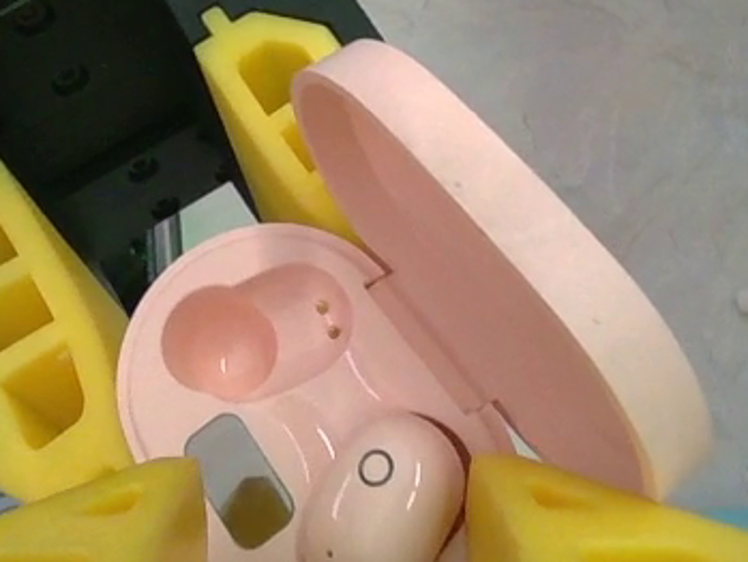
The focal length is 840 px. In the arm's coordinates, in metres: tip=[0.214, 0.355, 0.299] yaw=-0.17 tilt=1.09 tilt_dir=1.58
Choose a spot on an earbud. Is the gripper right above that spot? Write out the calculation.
Earbud: pixel (382, 513)
Where the gripper would land: (335, 501)
Offset right in the picture ≈ 0.005 m
Offset up in the picture ≈ -0.002 m
Picture right, in the arm's axes = (cos(yaw), sin(yaw)) = (cos(-0.17), sin(-0.17)) = (0.986, -0.169)
Picture up, in the arm's axes = (-sin(yaw), cos(yaw)) = (0.169, 0.986)
Move = offset right × picture right + offset up × picture up = 0.005 × (0.986, -0.169) + (-0.002) × (0.169, 0.986) = (0.005, -0.003) m
New position = tip + move = (0.214, 0.355) + (0.005, -0.003) = (0.219, 0.352) m
Length of the move = √(0.005² + (-0.003)²) = 0.006 m
Lined up (within 0.02 m)? 0.006 < 0.02, so yes
